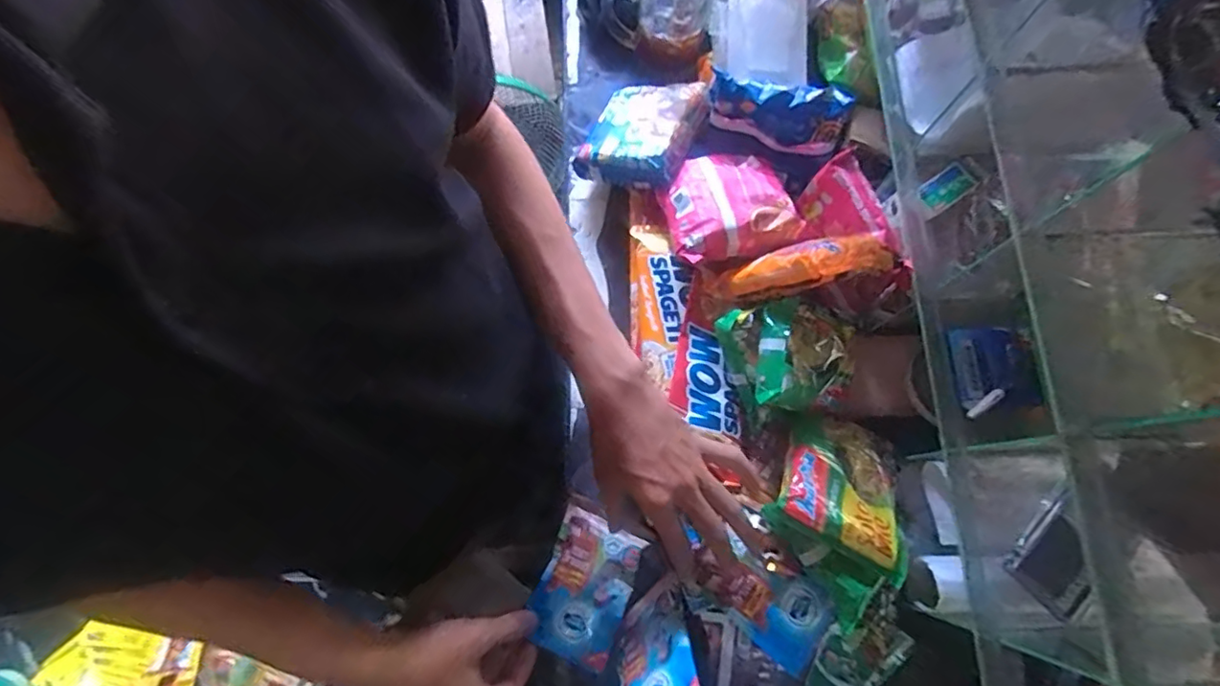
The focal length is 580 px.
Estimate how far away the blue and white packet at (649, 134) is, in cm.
60.5
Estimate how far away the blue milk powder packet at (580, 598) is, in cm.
53.6
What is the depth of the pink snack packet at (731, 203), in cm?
54.9
